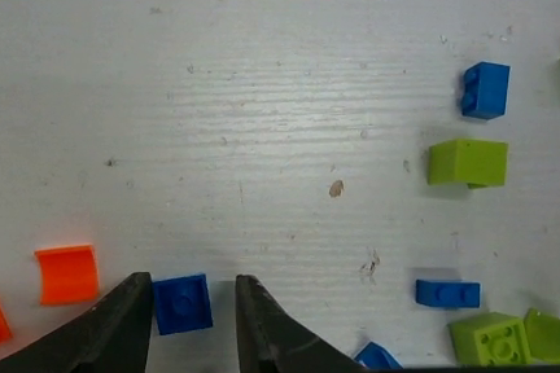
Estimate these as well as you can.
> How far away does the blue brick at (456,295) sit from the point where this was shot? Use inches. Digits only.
6.1
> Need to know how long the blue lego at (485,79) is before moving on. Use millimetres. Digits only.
17
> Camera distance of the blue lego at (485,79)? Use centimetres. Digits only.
15.8
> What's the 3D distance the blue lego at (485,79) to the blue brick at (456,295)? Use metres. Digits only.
0.068
